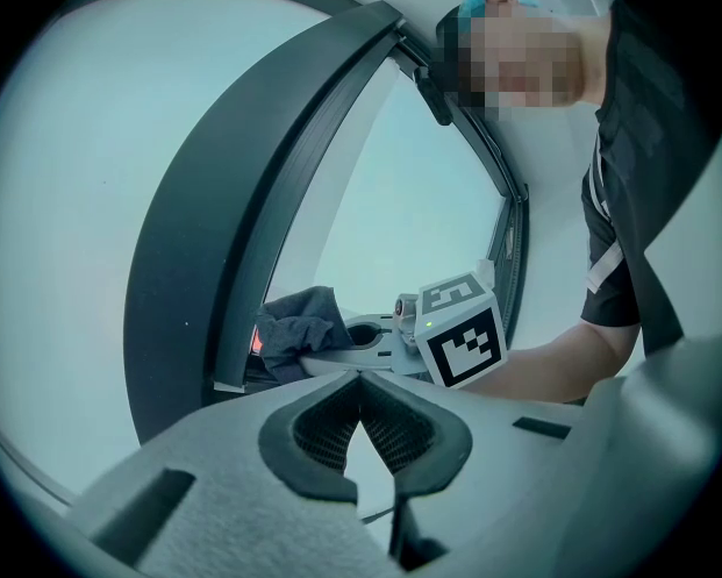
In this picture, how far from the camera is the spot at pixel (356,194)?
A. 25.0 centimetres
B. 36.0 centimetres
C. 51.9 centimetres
B.
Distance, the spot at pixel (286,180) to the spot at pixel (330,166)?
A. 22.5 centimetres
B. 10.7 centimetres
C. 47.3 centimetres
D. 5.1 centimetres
A.
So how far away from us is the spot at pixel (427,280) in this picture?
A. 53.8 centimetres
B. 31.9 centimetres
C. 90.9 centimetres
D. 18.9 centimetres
A.
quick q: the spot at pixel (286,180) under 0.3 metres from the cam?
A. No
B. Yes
B.
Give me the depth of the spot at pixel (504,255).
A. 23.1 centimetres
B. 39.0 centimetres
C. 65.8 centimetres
C.
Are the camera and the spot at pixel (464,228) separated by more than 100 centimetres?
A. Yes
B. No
B.
